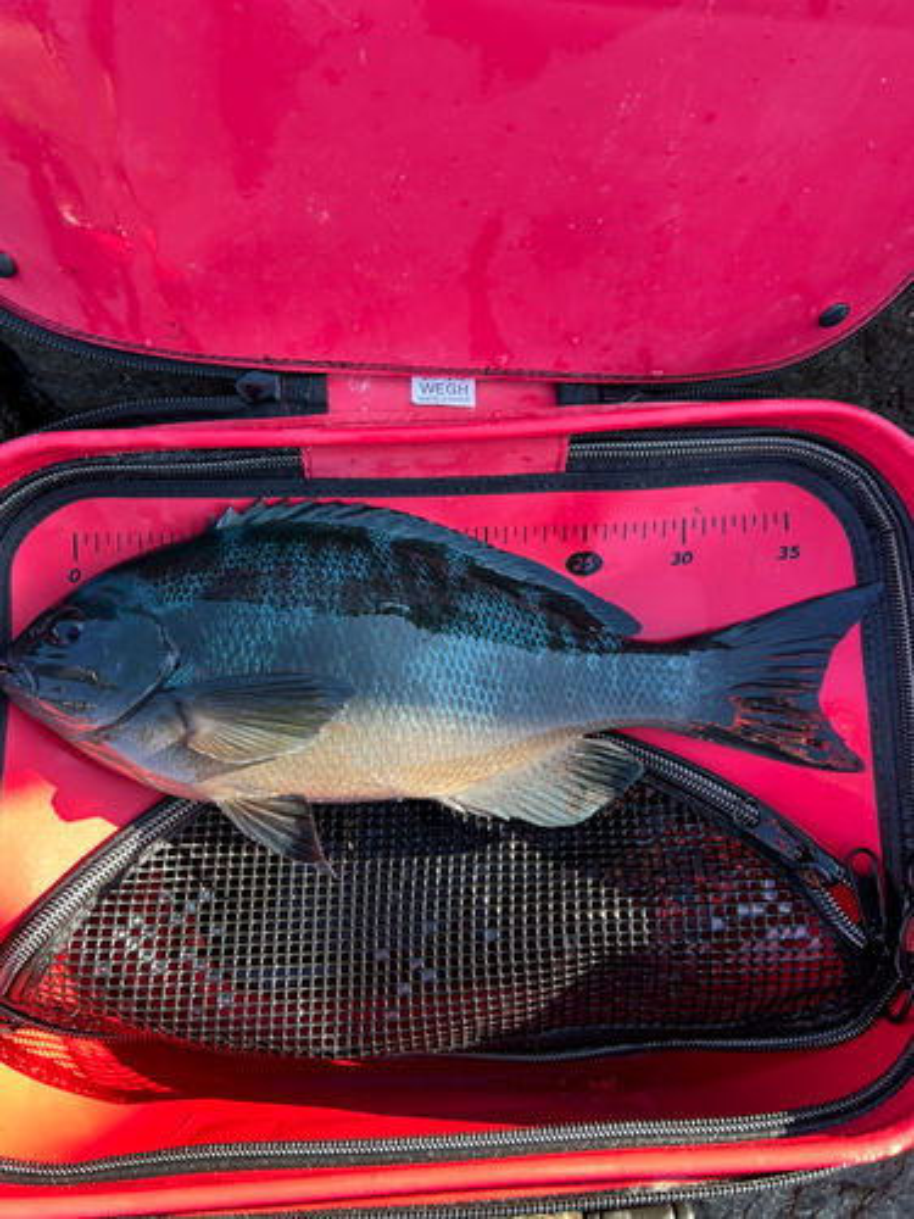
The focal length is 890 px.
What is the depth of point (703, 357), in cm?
42.9
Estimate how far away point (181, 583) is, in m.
0.403
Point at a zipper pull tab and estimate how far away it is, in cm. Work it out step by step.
Pixel: (868, 893)
Edge pixels: (859, 847), (878, 944)
Apparent size = sqrt((878 - 859)^2 + (944 - 847)^2) = 99 px
Actual size: about 4.8 cm
Depth = focal length * actual size / apparent size = 890 * 4.8 / 99 = 43.2 cm
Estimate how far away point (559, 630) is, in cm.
40.9
